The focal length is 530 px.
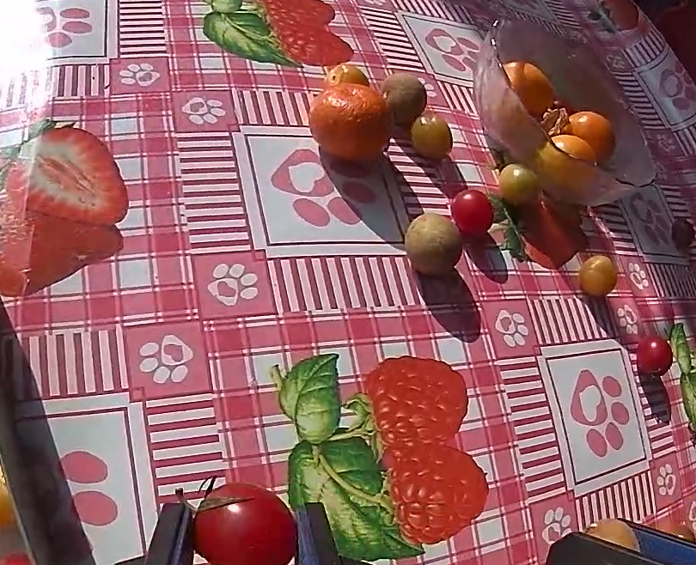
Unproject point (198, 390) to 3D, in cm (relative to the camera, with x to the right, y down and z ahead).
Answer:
(-5.3, 3.8, 18.1)

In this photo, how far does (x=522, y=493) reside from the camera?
21.0 centimetres

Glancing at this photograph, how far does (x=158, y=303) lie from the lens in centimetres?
19.0

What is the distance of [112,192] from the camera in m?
0.205

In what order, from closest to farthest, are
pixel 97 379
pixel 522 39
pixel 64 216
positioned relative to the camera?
pixel 97 379, pixel 64 216, pixel 522 39

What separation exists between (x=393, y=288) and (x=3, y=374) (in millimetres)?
161

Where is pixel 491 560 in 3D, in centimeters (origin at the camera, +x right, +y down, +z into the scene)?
(6.4, 11.0, 19.2)

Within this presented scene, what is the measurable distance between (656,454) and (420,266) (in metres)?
0.177

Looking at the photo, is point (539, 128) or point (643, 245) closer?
point (539, 128)

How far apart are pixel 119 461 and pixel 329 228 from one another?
13.0 cm

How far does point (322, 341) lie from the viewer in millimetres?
207

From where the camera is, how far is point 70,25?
9.48 inches

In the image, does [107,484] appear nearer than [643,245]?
Yes

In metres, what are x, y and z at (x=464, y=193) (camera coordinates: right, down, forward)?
(0.057, -0.044, 0.251)

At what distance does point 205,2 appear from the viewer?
28.1 cm

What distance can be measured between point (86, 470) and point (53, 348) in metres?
0.047

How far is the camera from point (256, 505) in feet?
0.361

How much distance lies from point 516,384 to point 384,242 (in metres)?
0.088

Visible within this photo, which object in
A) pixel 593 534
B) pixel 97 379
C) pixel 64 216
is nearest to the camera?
pixel 593 534

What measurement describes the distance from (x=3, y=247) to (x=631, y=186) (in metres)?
0.301

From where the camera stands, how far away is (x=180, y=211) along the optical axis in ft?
0.694

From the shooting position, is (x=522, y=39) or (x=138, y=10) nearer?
(x=138, y=10)

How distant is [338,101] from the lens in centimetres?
22.9
